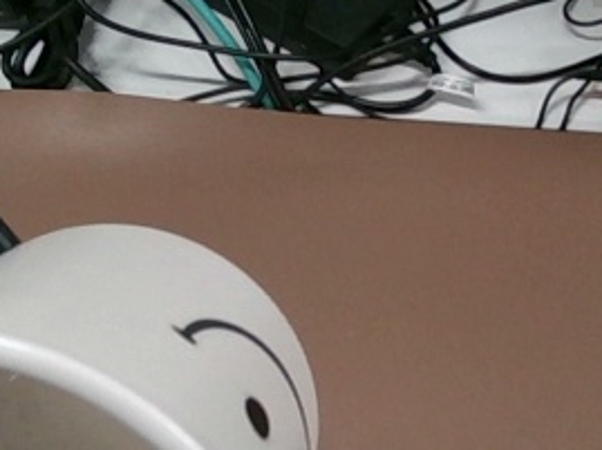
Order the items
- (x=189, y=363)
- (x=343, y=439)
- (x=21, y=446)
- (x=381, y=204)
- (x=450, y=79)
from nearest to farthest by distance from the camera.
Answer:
(x=189, y=363), (x=21, y=446), (x=343, y=439), (x=381, y=204), (x=450, y=79)

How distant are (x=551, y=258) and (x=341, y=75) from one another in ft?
0.60

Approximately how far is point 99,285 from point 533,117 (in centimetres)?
46.9

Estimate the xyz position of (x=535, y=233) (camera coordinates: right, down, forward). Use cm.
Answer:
(13.9, 0.5, 50.5)

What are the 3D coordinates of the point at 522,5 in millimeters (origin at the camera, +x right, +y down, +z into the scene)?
(158, -156, 606)

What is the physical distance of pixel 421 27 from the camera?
23.60 inches

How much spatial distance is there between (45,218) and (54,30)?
0.430 feet

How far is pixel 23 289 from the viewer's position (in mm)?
132

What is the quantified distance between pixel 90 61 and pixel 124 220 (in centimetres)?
13.9

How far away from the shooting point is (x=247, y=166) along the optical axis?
53.8cm

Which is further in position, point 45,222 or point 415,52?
point 415,52

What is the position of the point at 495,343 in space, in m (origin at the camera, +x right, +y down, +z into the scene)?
(0.107, 0.065, 0.473)

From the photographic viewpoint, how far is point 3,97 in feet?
1.87

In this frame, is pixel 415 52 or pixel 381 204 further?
pixel 415 52

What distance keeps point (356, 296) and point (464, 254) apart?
0.224 ft

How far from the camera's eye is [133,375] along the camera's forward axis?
0.12m

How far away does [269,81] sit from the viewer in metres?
0.56

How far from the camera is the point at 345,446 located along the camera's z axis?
1.471 ft

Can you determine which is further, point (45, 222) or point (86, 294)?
point (45, 222)

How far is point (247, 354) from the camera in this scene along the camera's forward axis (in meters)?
0.15

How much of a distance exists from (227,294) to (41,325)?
44 mm

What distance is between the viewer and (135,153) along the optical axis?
54.6cm

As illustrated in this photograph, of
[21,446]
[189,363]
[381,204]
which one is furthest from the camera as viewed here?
[381,204]
